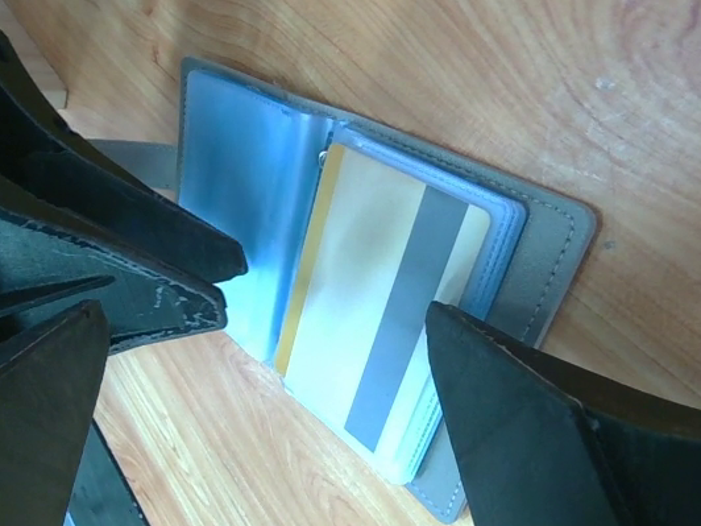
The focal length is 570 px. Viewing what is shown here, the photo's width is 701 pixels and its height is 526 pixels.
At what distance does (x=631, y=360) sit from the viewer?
13.7 centimetres

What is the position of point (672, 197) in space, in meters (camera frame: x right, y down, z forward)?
(0.066, -0.014, 0.125)

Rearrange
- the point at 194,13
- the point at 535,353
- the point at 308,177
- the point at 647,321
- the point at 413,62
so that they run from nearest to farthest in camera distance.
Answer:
1. the point at 535,353
2. the point at 647,321
3. the point at 413,62
4. the point at 308,177
5. the point at 194,13

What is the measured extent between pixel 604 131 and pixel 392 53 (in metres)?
0.062

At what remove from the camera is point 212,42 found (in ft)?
0.703

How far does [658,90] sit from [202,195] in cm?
15.4

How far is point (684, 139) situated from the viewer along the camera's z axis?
122 mm

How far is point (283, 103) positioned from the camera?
7.20 inches

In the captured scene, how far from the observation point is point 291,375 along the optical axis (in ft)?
0.663

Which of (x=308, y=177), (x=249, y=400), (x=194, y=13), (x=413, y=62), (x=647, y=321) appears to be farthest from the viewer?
(x=249, y=400)

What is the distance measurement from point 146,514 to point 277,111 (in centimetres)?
28.0

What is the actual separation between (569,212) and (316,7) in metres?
0.101

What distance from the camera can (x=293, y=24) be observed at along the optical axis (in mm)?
185

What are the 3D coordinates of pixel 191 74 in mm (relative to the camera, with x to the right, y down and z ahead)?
(-61, -73, 210)

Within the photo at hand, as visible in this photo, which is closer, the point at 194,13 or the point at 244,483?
the point at 194,13

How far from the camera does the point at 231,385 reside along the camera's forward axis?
25.0cm

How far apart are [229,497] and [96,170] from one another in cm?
17.2

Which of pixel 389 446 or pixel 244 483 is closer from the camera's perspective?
pixel 389 446

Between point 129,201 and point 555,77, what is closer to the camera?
point 555,77

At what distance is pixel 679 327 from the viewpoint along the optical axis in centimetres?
13.0

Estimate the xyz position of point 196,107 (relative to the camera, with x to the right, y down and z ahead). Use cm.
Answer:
(-5.9, -6.0, 20.9)

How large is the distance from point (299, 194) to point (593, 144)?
3.39 inches

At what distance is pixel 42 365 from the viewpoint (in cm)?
9.7
